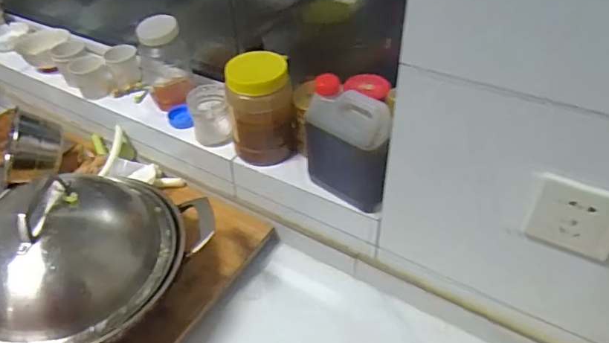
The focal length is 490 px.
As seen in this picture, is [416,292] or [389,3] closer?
[416,292]

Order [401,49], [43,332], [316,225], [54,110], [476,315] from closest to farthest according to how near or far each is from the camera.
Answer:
[401,49], [43,332], [476,315], [316,225], [54,110]

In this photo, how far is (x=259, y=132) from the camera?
0.739 m

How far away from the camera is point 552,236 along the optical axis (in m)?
0.543

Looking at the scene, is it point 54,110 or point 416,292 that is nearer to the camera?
point 416,292

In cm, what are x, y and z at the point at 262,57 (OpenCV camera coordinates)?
(-6.2, -16.5, 70.6)

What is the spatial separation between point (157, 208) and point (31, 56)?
562 millimetres

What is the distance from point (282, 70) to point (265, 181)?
18.9cm

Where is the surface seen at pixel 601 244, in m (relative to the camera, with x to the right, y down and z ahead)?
(0.299, 0.074, 0.522)

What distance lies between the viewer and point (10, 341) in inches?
22.14

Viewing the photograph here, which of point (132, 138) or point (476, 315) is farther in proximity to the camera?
point (132, 138)

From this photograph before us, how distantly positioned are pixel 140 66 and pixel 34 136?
270 mm

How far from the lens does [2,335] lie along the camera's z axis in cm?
56.6

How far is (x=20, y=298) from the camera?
57.9 centimetres

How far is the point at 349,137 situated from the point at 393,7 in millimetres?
274

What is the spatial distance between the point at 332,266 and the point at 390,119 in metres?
0.286

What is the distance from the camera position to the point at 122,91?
97.2 cm

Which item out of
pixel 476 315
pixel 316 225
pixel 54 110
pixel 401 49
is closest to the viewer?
pixel 401 49

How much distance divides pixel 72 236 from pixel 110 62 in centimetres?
50.9

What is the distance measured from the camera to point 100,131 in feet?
3.291

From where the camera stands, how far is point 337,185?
71.1 centimetres

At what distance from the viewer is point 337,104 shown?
25.13 inches

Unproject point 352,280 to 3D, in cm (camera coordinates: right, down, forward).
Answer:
(7.3, 17.0, 77.4)
